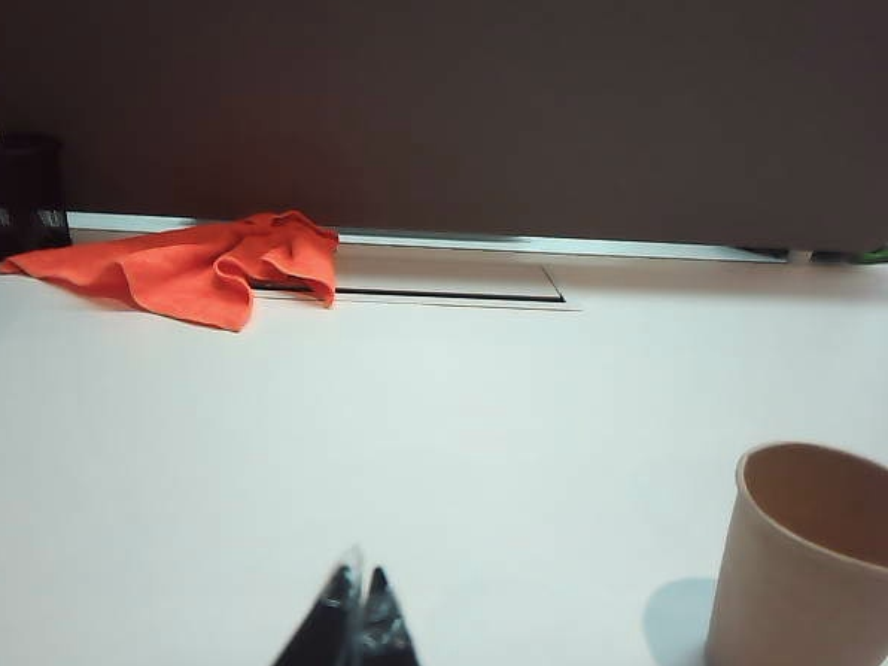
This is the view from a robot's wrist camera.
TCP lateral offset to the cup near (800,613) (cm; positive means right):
+13.7
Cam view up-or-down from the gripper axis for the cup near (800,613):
down
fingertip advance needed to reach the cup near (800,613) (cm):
9.2
